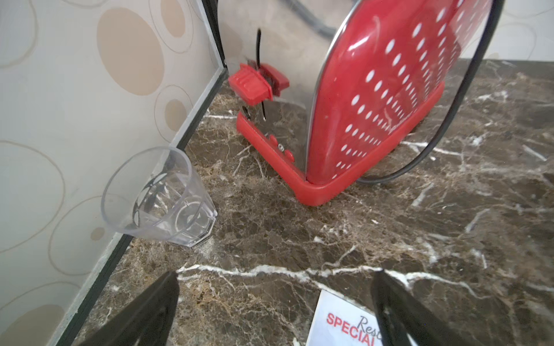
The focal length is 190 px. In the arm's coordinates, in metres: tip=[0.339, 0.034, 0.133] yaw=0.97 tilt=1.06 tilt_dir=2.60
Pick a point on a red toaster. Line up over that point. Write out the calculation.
Red toaster: pixel (374, 98)
Spot straight below the gripper: (288, 297)
Offset right in the image ≈ 0.075 m
Offset up in the image ≈ 0.108 m
Image right, in the arm's axes = (cos(yaw), sin(yaw)) = (cos(0.97), sin(0.97)) = (0.565, 0.825)
Image up, in the arm's axes = (-sin(yaw), cos(yaw)) = (-0.825, 0.565)
Move = offset right × image right + offset up × image up = 0.075 × (0.565, 0.825) + 0.108 × (-0.825, 0.565) = (-0.047, 0.123) m
New position = tip + move = (0.339, 0.034) + (-0.047, 0.123) = (0.292, 0.157) m
Distance to move = √((-0.047)² + 0.123²) = 0.132 m
Already lined up (within 0.02 m)? 0.132 ≥ 0.02, so no
